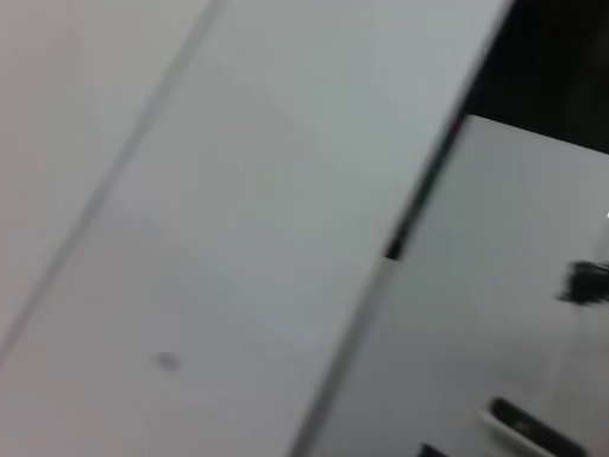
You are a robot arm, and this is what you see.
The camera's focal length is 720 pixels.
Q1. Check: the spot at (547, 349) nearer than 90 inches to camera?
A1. Yes.

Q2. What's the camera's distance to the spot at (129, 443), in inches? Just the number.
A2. 37.4

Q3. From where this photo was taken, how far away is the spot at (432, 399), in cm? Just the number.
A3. 148.5

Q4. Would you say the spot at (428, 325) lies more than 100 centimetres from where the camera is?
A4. Yes.

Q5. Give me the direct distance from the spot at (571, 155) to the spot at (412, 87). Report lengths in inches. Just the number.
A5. 26.7

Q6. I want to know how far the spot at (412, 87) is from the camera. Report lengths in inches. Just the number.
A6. 43.6

